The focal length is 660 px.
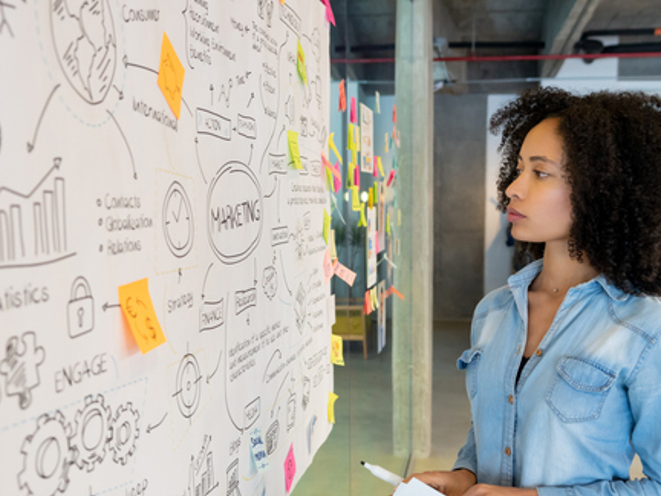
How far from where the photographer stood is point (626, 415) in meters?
1.20

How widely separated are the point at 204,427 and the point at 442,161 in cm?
945

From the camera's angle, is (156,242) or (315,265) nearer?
(156,242)

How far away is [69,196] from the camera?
24.8 inches

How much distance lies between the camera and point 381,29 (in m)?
3.11

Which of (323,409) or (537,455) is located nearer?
(537,455)

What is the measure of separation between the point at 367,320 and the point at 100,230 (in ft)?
6.71

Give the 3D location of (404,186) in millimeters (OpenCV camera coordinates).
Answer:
(461, -378, 4084)

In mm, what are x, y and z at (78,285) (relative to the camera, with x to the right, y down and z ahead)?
(-236, 36, 638)

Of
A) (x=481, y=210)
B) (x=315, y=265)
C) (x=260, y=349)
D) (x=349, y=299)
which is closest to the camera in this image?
(x=260, y=349)

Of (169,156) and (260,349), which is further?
(260,349)

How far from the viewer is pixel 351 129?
7.62ft

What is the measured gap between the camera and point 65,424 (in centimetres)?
62

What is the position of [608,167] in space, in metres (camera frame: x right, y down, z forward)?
(0.55, -0.16, 1.30)

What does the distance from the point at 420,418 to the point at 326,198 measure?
2873mm

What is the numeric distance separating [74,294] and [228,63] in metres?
0.55

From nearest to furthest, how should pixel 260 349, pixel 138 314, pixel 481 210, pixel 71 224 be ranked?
pixel 71 224, pixel 138 314, pixel 260 349, pixel 481 210

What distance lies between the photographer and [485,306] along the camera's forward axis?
5.05 ft

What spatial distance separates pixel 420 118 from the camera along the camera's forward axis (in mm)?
4167

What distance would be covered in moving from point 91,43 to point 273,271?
27.6 inches

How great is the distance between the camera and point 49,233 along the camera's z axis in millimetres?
599

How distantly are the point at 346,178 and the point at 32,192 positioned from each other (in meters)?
1.66

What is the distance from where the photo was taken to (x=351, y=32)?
233cm
